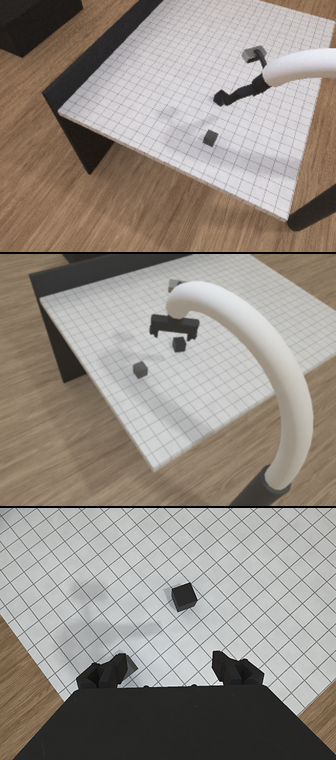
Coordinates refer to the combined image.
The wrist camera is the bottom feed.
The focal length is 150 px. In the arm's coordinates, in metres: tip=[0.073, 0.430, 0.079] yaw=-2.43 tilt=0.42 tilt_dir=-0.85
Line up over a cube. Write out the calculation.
Cube: at (183, 596)
Where the gripper would land: (169, 655)
Error right in the picture: about 0.033 m
Error up in the picture: about 0.123 m
Picture right, in the arm's axes = (cos(yaw), sin(yaw)) = (cos(-2.43), sin(-2.43)) = (-0.757, -0.653)
Picture up, in the arm's axes = (-sin(yaw), cos(yaw)) = (0.653, -0.757)
Move = error right * picture right + error up * picture up = 0.033 * (-0.757, -0.653) + 0.123 * (0.653, -0.757) = (0.055, -0.115) m
New position = tip + move = (0.073, 0.430) + (0.055, -0.115) = (0.128, 0.315) m
Distance to move = sqrt(0.055^2 + (-0.115)^2) = 0.127 m
Lined up before moving (within 0.02 m)? 0.127 >= 0.02, so no
